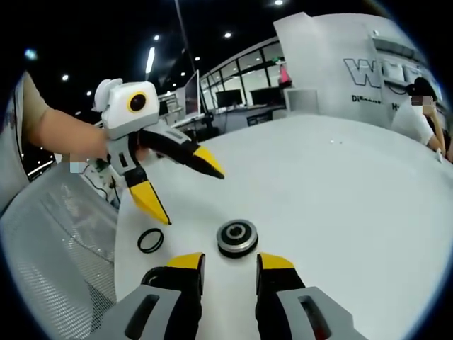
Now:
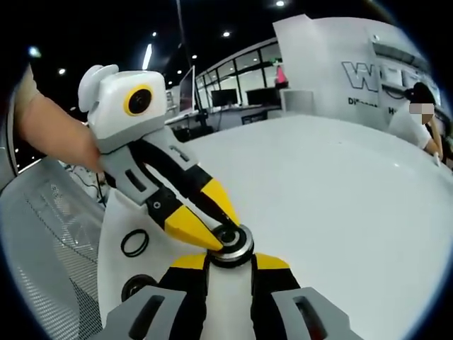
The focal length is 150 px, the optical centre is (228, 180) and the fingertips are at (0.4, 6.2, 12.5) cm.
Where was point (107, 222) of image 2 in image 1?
[122, 220]
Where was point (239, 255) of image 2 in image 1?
[245, 247]
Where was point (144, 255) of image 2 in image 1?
[159, 251]
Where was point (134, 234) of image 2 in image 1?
[150, 232]
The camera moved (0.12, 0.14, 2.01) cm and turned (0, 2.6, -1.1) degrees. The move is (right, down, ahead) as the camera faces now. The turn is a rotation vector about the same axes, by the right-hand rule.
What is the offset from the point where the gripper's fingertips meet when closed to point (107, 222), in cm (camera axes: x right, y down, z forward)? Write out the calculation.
Match in image 1: (122, 220)
Lens distortion: too large to triangulate
Estimated depth ≈ 19.3 cm
Right of the camera ≈ -21.1 cm
Down from the camera ≈ 7.4 cm
From the fingertips = (right, down, depth) − fingertips = (-21.1, 7.4, 19.3) − (0.4, 6.2, 12.5) = (-21.5, 1.2, 6.8) cm
Is that point where the fingertips would close? no
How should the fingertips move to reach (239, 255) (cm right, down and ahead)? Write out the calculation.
Match in image 1: (245, 247)
Lens distortion: small
With the camera's turn undone = (245, 247) rotated by (0, -2.6, 1.1) degrees = (237, 247)
Disparity in y = 247 − 255 = -8 px, too small to triangulate
Estimated depth ≈ 10.9 cm
Right of the camera ≈ 0.9 cm
Down from the camera ≈ 6.1 cm
From the fingertips = (right, down, depth) − fingertips = (0.9, 6.1, 10.9) − (0.4, 6.2, 12.5) = (0.5, -0.1, -1.6) cm
Is that point where the fingertips would close? yes
